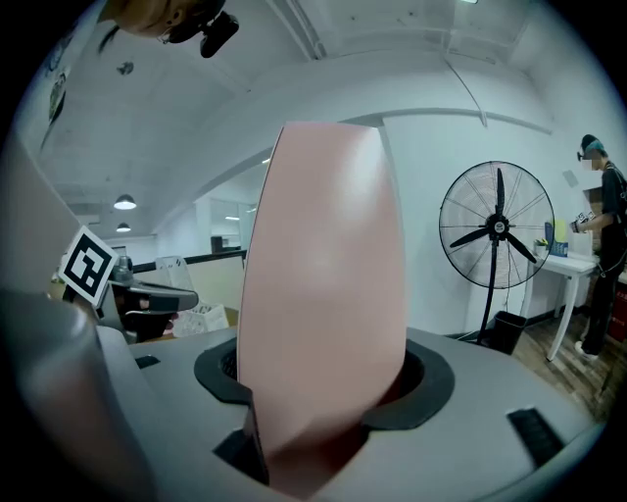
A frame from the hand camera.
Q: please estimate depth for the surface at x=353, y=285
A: 0.065 m or so.
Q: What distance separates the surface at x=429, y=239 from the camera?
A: About 1.028 m from the camera.
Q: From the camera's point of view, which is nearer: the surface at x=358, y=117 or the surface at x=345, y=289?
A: Going with the surface at x=345, y=289.
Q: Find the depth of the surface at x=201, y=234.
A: Roughly 2.721 m.
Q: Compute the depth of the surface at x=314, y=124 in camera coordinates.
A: Estimated at 0.096 m.
